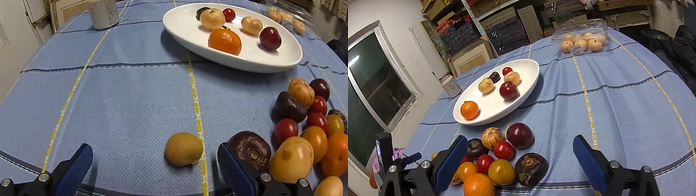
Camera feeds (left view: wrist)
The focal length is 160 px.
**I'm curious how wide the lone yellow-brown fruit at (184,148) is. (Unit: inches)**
1.2 in

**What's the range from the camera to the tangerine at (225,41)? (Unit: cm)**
17.0 cm

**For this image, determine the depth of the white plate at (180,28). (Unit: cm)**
25.6 cm

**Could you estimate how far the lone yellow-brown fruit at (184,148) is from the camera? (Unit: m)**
0.109 m

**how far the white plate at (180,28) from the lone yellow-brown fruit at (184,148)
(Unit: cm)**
22.0 cm

